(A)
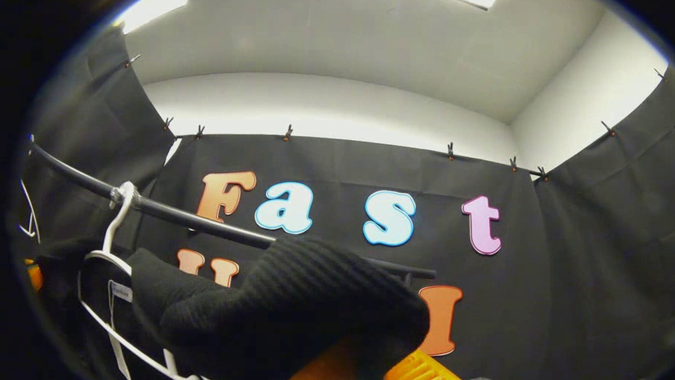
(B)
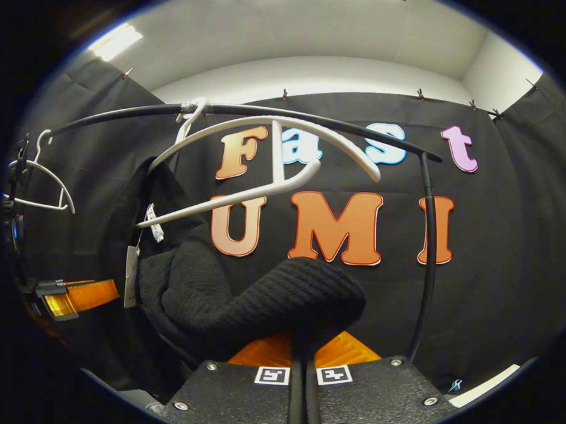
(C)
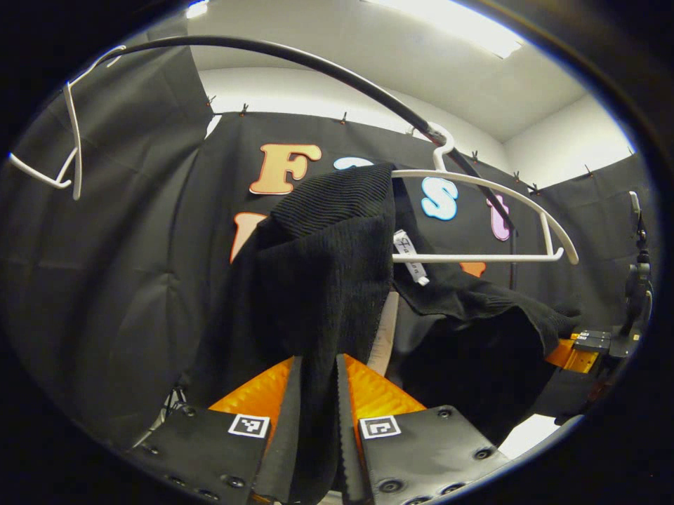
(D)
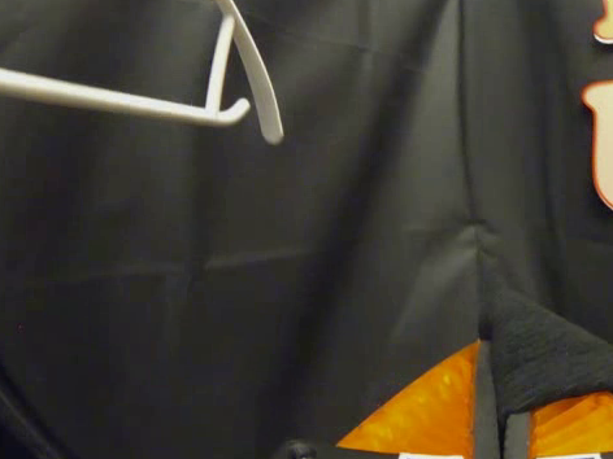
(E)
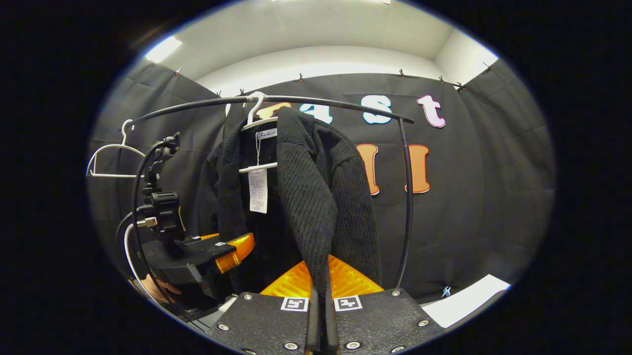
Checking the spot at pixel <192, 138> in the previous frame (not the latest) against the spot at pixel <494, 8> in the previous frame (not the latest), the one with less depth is the spot at pixel <192, 138> in the previous frame (not the latest).
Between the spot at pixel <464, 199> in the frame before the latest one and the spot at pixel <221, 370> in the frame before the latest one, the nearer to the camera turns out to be the spot at pixel <221, 370> in the frame before the latest one.
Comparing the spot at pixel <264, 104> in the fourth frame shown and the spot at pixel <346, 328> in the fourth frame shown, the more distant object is the spot at pixel <346, 328> in the fourth frame shown.
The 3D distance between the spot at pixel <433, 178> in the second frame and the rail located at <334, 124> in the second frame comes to 66.5cm.
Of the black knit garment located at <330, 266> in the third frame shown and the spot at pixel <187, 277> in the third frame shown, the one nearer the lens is the black knit garment located at <330, 266> in the third frame shown.
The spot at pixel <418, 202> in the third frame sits 90.4cm from the camera.
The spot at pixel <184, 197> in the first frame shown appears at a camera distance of 98.7cm.
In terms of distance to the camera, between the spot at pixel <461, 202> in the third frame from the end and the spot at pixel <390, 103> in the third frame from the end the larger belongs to the spot at pixel <461, 202> in the third frame from the end.
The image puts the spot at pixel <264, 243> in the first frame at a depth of 27.0cm.
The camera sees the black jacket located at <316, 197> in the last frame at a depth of 14.2cm.
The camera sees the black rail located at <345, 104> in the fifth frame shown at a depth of 35.5cm.
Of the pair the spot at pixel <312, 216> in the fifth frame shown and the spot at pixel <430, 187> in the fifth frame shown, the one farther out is the spot at pixel <430, 187> in the fifth frame shown.
